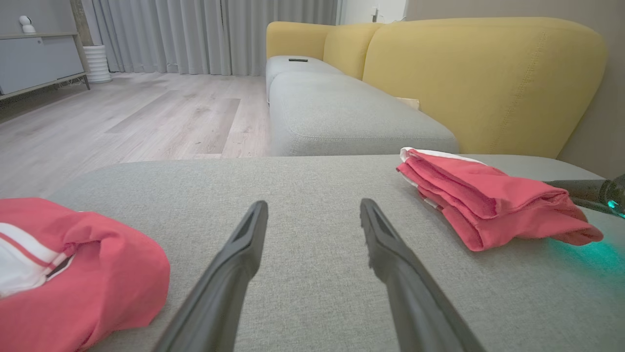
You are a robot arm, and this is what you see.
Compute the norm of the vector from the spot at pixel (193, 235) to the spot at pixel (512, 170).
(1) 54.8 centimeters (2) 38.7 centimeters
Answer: (1)
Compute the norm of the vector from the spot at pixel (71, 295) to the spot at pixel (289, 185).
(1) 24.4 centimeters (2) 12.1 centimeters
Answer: (1)
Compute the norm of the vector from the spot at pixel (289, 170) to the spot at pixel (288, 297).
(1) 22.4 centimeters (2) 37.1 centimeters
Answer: (1)
